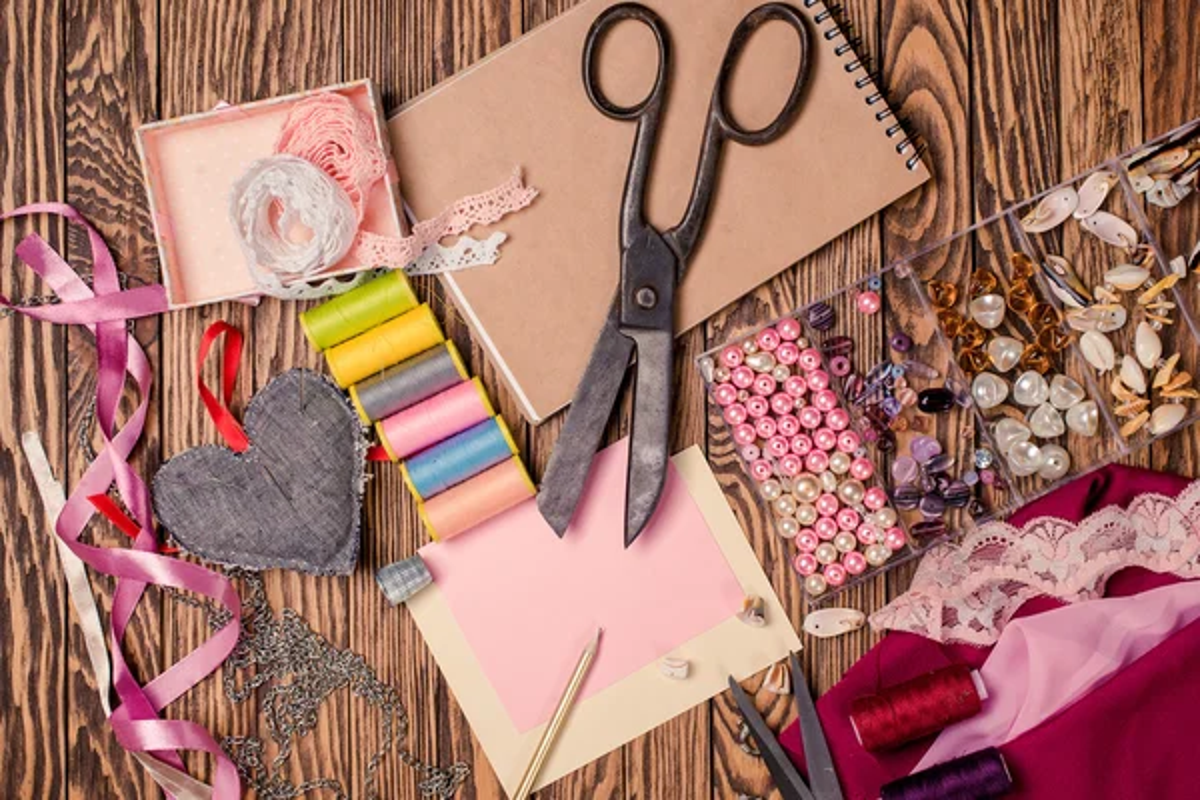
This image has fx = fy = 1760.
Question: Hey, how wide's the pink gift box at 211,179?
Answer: 5.0 in

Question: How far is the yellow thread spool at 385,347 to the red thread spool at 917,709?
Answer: 12.7 in

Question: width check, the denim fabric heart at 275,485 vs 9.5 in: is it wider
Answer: nope

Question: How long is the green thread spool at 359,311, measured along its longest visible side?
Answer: 2.3 in

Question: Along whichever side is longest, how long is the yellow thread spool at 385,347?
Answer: 2.3 in

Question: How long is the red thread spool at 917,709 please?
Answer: 2.7 in

